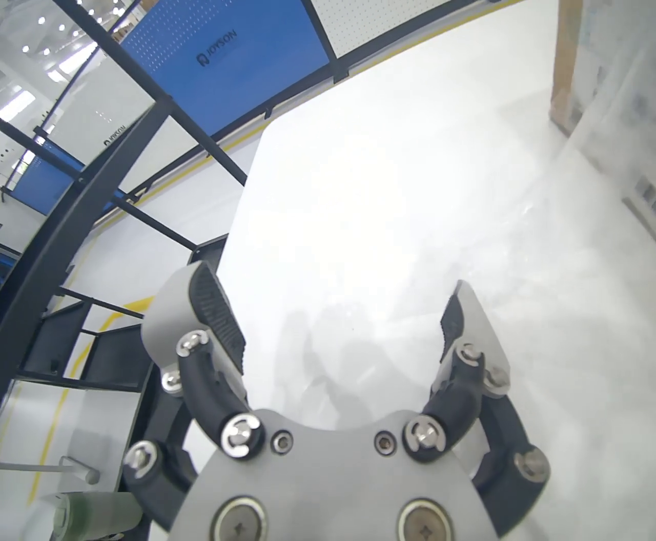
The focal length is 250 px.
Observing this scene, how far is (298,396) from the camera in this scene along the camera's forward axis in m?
0.155

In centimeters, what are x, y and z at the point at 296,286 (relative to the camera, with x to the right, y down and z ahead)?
(-3.1, 1.3, 20.0)

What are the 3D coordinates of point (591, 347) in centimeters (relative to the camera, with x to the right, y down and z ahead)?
(11.4, 3.5, 10.1)

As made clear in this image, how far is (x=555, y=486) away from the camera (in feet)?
0.282

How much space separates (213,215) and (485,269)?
1.876 m

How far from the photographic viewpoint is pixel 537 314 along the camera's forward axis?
0.386 ft

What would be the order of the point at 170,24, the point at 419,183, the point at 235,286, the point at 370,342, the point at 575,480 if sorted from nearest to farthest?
the point at 575,480 < the point at 370,342 < the point at 419,183 < the point at 235,286 < the point at 170,24

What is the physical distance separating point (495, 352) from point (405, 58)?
37.8 cm

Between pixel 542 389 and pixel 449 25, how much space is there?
2.379 metres

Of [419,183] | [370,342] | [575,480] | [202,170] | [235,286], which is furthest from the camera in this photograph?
[202,170]

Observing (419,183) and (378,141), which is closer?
(419,183)

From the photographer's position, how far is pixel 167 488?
62mm

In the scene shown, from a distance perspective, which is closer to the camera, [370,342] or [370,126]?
[370,342]

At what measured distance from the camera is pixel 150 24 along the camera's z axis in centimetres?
158.0

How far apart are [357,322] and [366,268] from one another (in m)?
0.040

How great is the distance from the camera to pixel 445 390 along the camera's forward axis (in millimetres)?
69

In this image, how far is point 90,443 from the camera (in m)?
1.242

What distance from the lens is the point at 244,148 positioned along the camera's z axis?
203.4cm

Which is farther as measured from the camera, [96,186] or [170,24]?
[170,24]

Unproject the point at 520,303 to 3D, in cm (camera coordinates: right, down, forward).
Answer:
(9.5, 1.7, 12.3)

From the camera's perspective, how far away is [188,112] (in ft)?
7.008

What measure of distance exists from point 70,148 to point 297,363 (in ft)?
11.703

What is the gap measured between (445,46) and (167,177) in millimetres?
3207
